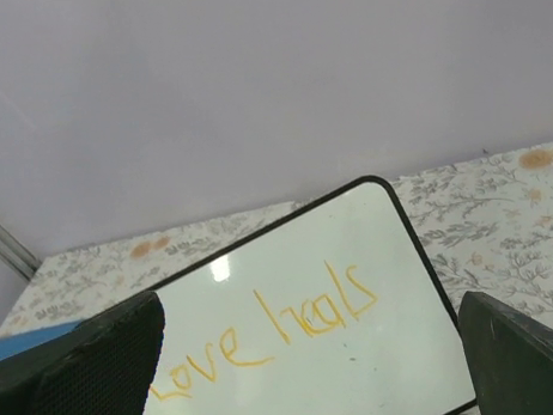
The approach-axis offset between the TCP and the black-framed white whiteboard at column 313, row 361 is 12 centimetres.
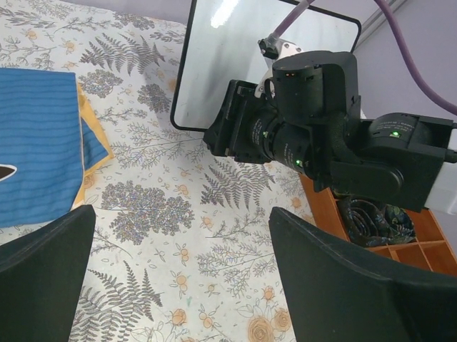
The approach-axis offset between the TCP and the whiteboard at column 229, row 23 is 35 centimetres.
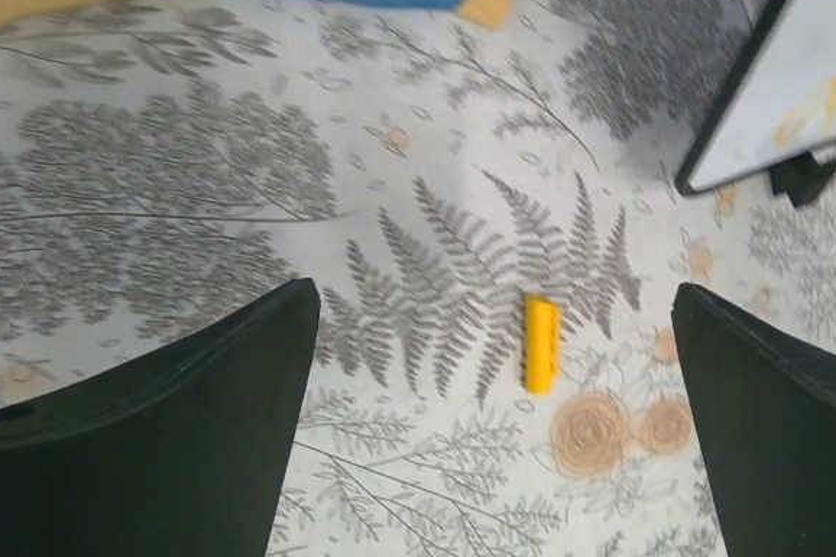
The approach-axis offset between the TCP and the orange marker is 6 centimetres.
